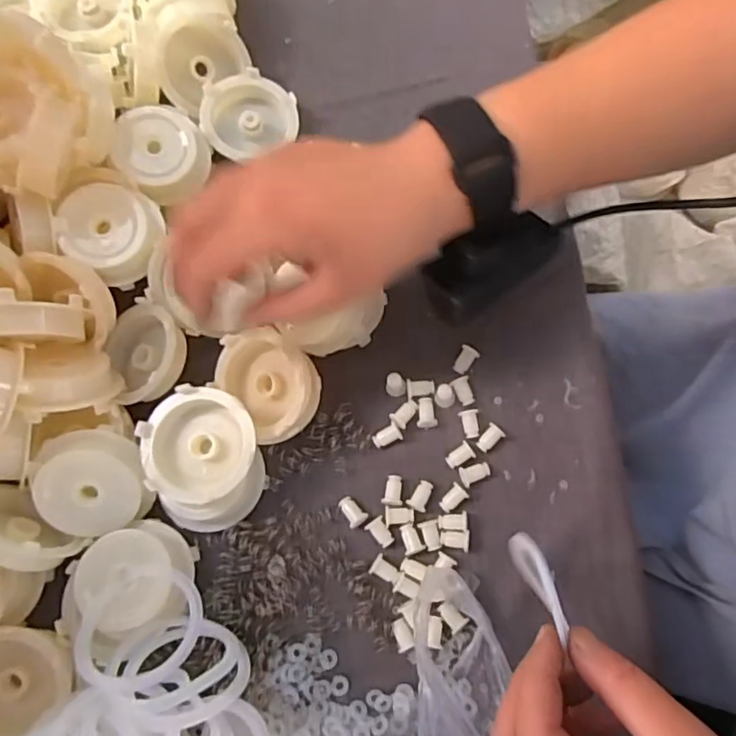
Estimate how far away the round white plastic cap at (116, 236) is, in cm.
33.2
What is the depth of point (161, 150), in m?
0.34
